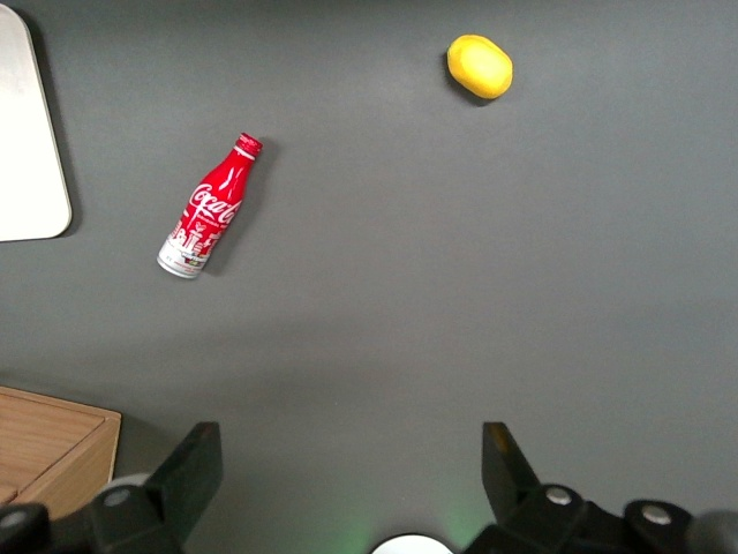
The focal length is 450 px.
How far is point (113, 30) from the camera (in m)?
0.51
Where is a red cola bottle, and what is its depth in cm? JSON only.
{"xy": [212, 208], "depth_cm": 52.7}
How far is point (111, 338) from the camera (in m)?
0.60
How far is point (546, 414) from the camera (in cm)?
64.2
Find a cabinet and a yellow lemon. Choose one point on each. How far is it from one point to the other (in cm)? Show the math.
Cabinet: pixel (46, 444), depth: about 53.2 cm
Yellow lemon: pixel (479, 66), depth: about 49.4 cm
Difference across the image: about 67.5 cm
Depth difference = 53.2 - 49.4 = 3.8 cm
Total distance = sqrt(difference across the image^2 + depth difference^2) = sqrt(67.5^2 + 3.8^2) = 67.6 cm
